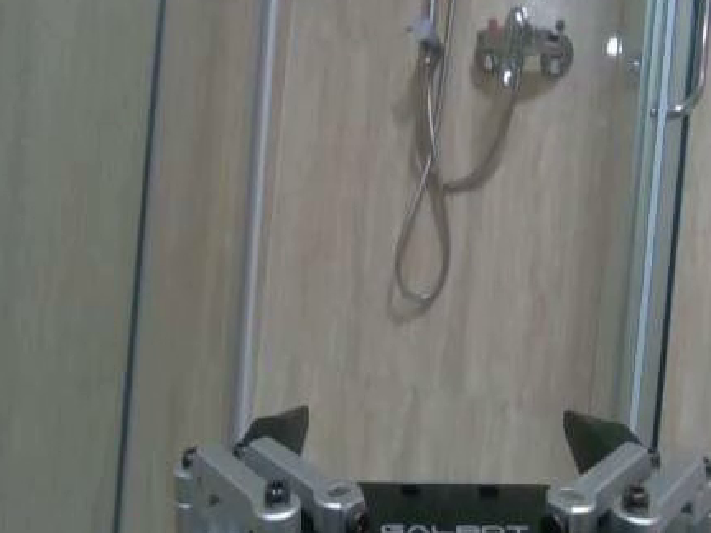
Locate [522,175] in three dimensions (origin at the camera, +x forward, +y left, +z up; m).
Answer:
(1.129, -0.364, 0.150)

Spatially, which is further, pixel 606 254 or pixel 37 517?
pixel 606 254

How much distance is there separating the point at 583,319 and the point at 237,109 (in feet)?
2.649

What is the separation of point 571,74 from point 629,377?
1.960ft

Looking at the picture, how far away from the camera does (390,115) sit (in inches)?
48.70

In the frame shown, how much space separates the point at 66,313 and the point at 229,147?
482 mm

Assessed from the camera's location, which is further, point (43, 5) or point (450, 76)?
point (450, 76)

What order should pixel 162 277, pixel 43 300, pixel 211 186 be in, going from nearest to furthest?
1. pixel 43 300
2. pixel 162 277
3. pixel 211 186

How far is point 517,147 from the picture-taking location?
1136 mm

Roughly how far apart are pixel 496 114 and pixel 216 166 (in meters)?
0.605

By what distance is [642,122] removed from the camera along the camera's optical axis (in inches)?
27.52

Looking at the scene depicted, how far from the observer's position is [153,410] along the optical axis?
1.009 meters

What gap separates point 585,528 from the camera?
124 mm

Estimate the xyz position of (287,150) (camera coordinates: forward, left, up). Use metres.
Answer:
(1.320, 0.163, 0.213)

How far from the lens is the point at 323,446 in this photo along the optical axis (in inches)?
48.53

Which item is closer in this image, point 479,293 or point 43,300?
point 43,300

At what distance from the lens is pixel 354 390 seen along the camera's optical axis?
1219 mm

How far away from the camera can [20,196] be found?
28.07 inches

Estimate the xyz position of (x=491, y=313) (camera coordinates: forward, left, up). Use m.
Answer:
(1.134, -0.294, -0.075)

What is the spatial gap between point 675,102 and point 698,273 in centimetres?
45.7

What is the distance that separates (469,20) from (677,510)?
1.171 m

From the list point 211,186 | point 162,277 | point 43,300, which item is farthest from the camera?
point 211,186

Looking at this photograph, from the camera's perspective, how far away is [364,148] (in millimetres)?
1253
